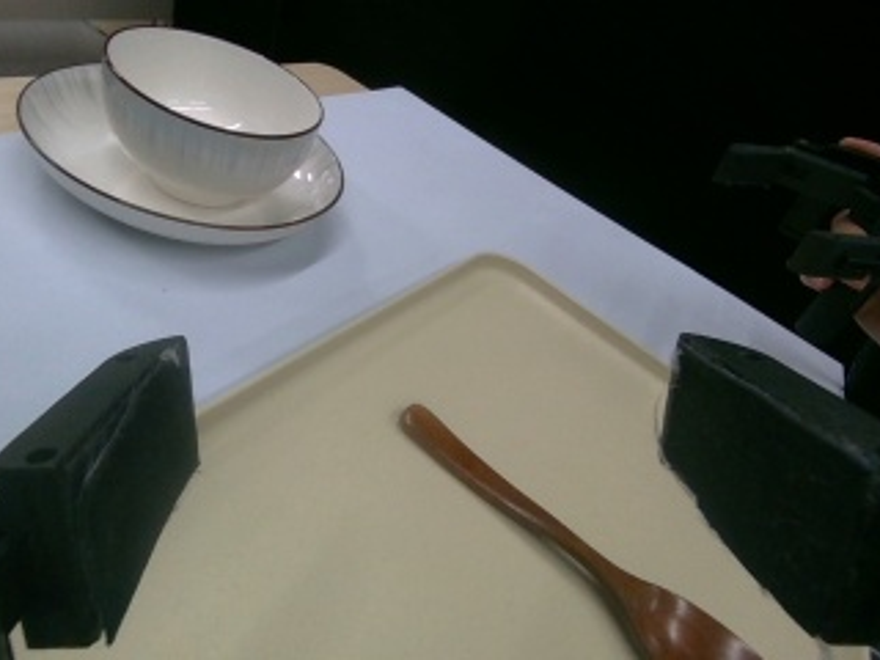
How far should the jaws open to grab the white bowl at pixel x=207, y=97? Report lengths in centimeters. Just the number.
10.0
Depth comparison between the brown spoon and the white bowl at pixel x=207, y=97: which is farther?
white bowl
